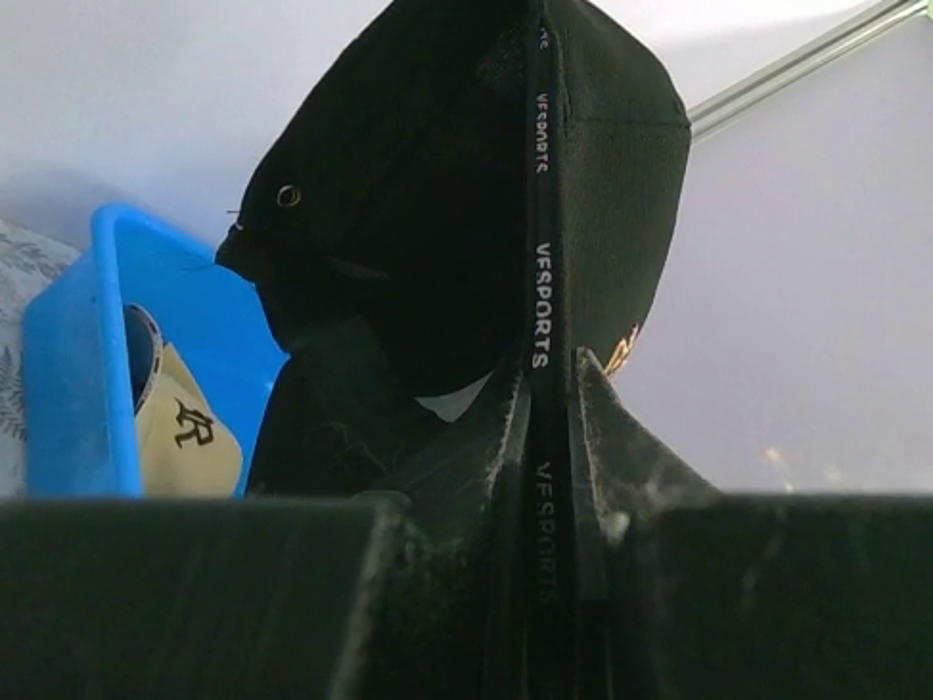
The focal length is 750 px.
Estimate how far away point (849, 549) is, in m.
0.033
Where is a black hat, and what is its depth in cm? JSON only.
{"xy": [386, 208], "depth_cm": 21.4}
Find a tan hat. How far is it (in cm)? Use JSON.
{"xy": [190, 453], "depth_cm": 62.6}
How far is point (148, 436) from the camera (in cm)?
59.2
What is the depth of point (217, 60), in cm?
61.8
